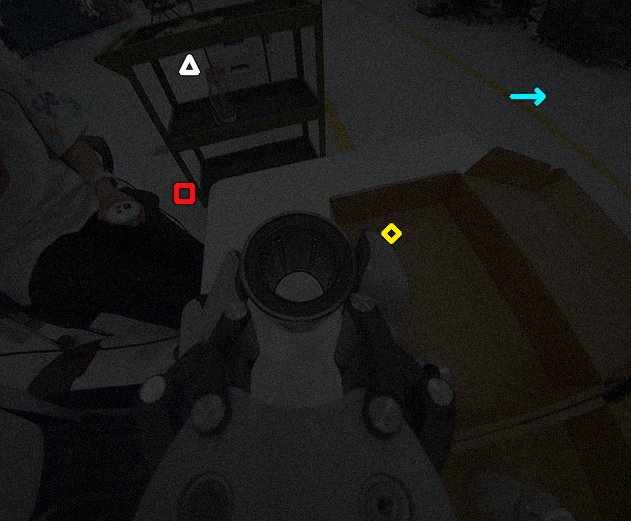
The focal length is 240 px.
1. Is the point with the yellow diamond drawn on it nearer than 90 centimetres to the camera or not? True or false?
true
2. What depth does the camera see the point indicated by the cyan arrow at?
165.5 centimetres
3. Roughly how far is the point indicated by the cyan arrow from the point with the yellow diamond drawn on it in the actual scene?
242.2 centimetres
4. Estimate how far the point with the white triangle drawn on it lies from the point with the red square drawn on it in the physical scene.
216.5 centimetres
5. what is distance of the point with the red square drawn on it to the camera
137.5 centimetres
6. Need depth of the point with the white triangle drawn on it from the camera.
251.3 centimetres
